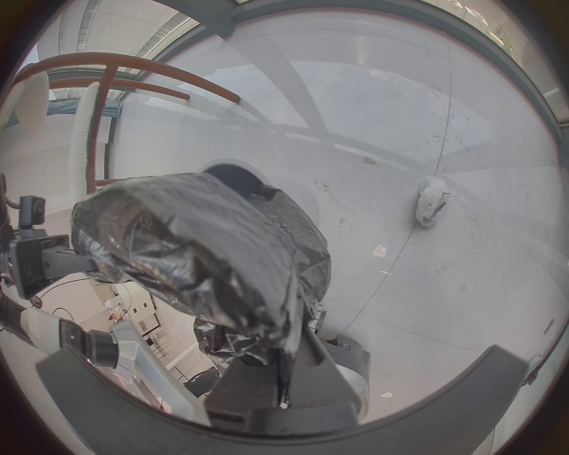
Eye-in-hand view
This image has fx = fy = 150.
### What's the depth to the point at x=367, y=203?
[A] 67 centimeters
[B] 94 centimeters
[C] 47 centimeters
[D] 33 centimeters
[D]

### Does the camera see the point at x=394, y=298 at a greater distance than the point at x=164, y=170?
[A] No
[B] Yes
[A]

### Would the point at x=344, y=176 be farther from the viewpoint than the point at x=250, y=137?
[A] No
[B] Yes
[A]

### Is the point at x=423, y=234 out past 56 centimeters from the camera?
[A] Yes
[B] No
[B]

